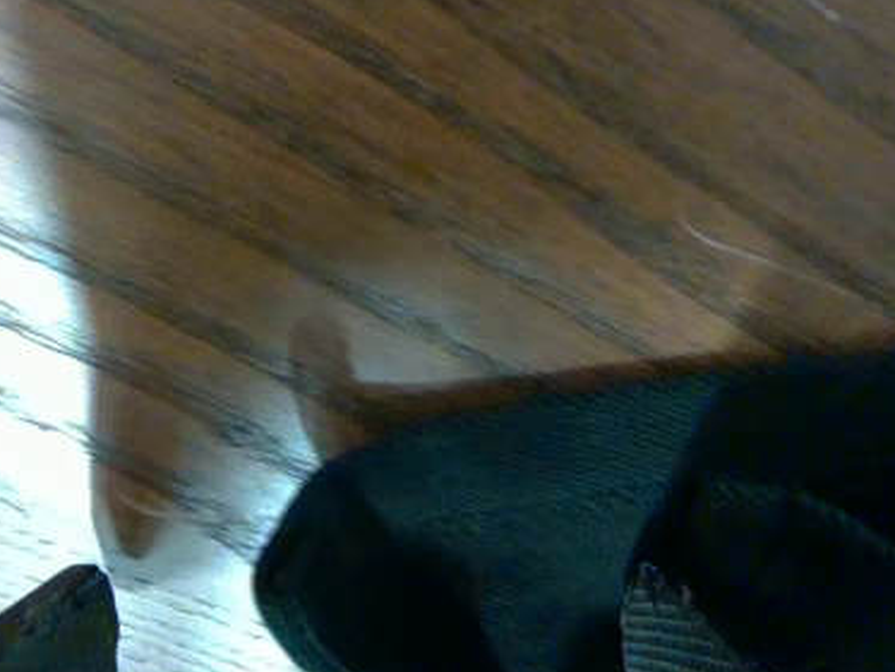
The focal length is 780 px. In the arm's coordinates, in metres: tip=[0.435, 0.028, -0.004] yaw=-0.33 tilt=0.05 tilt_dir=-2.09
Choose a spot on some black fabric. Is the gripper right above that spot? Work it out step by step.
Black fabric: at (874, 495)
Spot straight below the gripper: (363, 579)
Gap right in the image ≈ 0.059 m
Gap up in the image ≈ 0.015 m
Image right, in the arm's axes = (cos(yaw), sin(yaw)) = (cos(-0.33), sin(-0.33)) = (0.946, -0.324)
Image up, in the arm's axes = (-sin(yaw), cos(yaw)) = (0.324, 0.946)
Move = gap right × image right + gap up × image up = 0.059 × (0.946, -0.324) + 0.015 × (0.324, 0.946) = (0.061, -0.005) m
New position = tip + move = (0.435, 0.028) + (0.061, -0.005) = (0.496, 0.023) m
Distance to move = √(0.061² + (-0.005)²) = 0.061 m
Lined up (within 0.02 m)? 0.061 ≥ 0.02, so no
